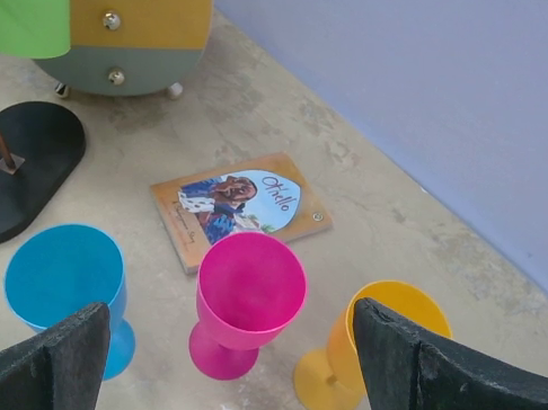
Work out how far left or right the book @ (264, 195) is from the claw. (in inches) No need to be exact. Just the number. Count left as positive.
-2
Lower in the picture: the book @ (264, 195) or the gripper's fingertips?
the gripper's fingertips
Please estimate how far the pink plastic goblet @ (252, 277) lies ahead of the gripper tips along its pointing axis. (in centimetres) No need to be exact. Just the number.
15
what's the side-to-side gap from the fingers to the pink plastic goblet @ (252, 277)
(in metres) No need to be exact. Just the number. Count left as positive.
-0.02
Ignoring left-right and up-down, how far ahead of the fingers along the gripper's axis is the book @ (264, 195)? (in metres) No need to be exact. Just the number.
0.34
